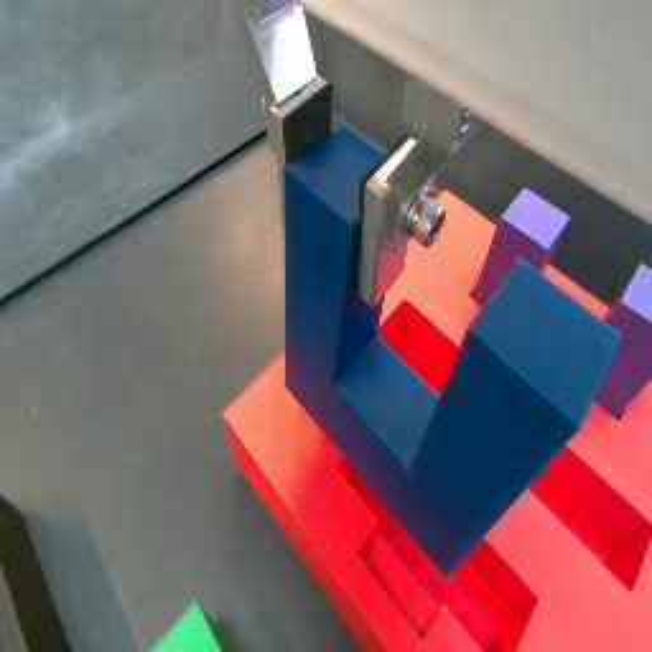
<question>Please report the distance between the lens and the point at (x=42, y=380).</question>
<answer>0.304 m</answer>
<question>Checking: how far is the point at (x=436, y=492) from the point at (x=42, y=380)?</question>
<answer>0.304 m</answer>
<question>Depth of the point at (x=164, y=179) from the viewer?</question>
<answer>0.399 m</answer>
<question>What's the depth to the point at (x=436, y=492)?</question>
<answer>0.139 m</answer>
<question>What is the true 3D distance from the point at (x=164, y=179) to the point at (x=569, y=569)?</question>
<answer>0.400 m</answer>
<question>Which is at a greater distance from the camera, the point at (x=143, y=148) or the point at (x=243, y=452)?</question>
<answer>The point at (x=143, y=148)</answer>
